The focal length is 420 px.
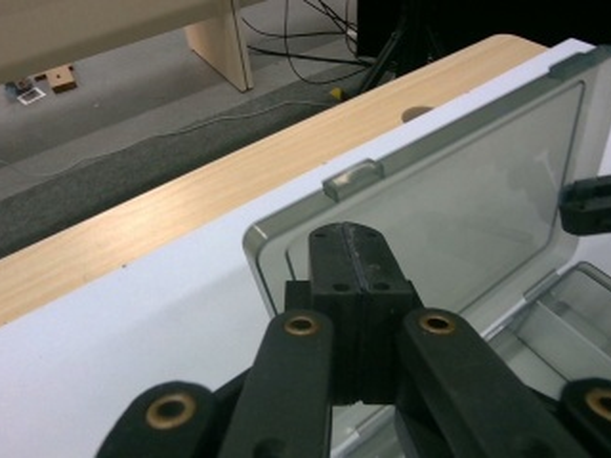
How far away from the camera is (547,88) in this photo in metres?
0.18

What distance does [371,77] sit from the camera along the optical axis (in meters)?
1.37

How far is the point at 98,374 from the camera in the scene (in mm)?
280

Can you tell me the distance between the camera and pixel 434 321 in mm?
74

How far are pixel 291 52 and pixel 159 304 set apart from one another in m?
1.92

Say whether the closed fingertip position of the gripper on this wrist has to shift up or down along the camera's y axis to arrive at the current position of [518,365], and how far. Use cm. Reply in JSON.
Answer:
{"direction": "down", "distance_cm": 7.8}

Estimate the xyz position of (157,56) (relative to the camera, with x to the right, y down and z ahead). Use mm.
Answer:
(-777, -906, 2172)

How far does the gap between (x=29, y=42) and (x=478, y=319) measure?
165.9cm

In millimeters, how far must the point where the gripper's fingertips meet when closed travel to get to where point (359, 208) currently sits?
41

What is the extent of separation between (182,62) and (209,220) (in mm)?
1964

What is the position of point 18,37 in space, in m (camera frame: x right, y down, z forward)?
(-0.935, -0.624, 1.345)

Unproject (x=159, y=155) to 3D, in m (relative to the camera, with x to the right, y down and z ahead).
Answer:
(-0.570, -0.287, 1.620)

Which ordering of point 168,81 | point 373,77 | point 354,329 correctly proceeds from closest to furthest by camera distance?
point 354,329
point 373,77
point 168,81

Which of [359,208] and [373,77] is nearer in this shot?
[359,208]

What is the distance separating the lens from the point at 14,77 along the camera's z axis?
1.42 metres

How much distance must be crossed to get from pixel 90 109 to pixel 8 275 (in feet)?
5.78

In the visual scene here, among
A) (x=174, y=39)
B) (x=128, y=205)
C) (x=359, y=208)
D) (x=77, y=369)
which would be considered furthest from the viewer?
(x=174, y=39)

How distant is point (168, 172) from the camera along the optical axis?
5.078 feet

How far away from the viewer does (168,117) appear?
1786 mm

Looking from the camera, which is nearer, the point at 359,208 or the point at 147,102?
the point at 359,208

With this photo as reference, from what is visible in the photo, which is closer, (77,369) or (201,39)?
(77,369)

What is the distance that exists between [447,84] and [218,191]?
30.7cm

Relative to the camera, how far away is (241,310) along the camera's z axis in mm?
305

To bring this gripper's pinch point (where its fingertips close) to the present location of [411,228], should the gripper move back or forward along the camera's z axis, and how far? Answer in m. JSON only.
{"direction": "forward", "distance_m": 0.066}

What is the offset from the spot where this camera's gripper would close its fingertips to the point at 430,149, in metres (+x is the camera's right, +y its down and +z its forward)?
(0.036, -0.037, 0.042)

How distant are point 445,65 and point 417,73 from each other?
4.0cm

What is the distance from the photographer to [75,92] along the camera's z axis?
1996 millimetres
